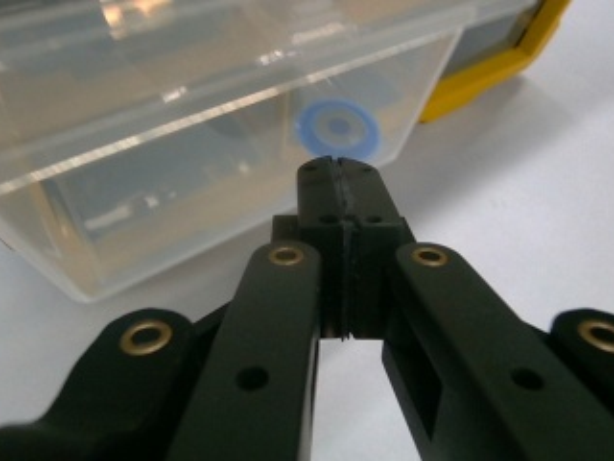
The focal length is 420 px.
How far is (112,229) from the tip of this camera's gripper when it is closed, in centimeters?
14.6

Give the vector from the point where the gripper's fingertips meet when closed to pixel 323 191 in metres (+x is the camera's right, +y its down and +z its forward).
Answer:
(-0.001, -0.006, 0.005)

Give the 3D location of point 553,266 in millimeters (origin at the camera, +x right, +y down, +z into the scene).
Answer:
(162, 23, 272)

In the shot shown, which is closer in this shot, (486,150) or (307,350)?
(307,350)

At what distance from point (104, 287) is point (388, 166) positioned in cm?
20.1

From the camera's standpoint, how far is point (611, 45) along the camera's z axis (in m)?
0.412

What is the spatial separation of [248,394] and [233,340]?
0.035 ft

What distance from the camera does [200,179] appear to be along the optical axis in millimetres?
230

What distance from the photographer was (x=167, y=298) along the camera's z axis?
0.772ft

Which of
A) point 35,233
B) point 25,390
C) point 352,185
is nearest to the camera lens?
point 352,185

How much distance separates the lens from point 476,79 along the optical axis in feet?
1.064

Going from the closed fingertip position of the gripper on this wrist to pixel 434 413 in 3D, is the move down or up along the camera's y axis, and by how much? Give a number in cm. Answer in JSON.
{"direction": "down", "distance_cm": 3.7}

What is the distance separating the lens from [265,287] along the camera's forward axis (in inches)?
2.95

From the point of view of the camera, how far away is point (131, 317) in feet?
0.224

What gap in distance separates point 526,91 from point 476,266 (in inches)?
7.60

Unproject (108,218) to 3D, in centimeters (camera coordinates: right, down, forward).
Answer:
(-9.8, -0.6, 20.5)

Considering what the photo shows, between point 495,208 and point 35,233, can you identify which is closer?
point 35,233

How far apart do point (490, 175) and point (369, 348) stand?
0.540 feet

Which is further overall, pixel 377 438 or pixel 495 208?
pixel 495 208

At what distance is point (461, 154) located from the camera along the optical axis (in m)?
0.315

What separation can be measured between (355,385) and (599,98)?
0.341 metres

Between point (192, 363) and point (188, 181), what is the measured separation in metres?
0.173

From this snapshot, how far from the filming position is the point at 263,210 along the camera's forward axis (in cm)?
26.7

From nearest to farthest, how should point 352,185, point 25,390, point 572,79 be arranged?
point 352,185, point 25,390, point 572,79

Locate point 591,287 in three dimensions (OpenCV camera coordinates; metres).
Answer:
(0.184, 0.037, 0.267)

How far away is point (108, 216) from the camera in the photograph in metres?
0.204

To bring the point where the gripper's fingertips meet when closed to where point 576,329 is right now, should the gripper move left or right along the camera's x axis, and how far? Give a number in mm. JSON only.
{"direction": "right", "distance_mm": 37}
